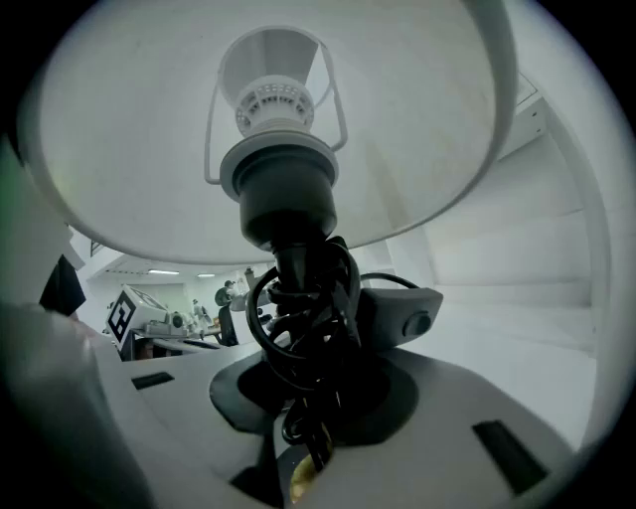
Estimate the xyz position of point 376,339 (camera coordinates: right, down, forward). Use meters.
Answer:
(0.028, 0.042, 0.066)

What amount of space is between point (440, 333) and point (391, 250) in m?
0.393

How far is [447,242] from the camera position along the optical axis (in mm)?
563

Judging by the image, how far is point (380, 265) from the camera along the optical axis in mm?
878

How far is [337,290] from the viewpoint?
6.4cm

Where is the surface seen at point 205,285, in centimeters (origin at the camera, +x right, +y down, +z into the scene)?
(-296.6, 82.5, 333.1)

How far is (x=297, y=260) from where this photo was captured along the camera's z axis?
2.67 inches

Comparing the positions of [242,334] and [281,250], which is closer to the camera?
[281,250]

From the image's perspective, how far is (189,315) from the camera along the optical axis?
3055mm

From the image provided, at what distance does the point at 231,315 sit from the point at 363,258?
3.495ft

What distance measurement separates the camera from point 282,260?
0.225 feet

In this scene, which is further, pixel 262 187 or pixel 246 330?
pixel 246 330

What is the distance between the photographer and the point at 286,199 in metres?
0.062

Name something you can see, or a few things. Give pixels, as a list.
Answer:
- cord [298,329]

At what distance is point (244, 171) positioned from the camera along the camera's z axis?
0.223ft

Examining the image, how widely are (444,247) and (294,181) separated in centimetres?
79.7

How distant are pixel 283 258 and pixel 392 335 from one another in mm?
67

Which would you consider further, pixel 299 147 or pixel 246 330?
pixel 246 330
